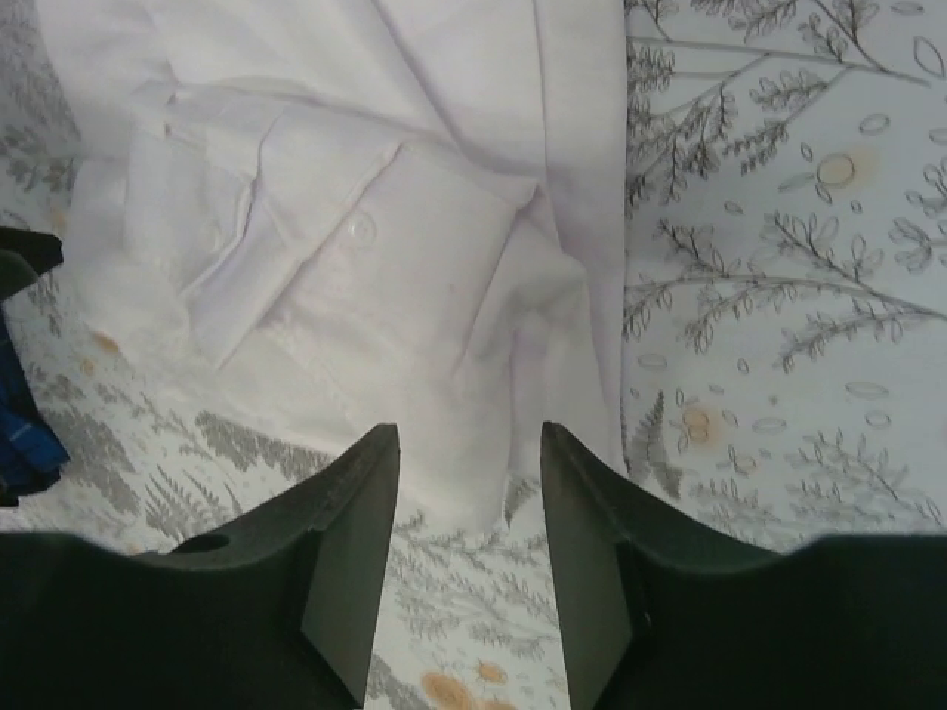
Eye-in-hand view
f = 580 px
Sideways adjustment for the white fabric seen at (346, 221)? left 4.1 cm
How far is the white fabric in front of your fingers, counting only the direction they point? 7.8 cm
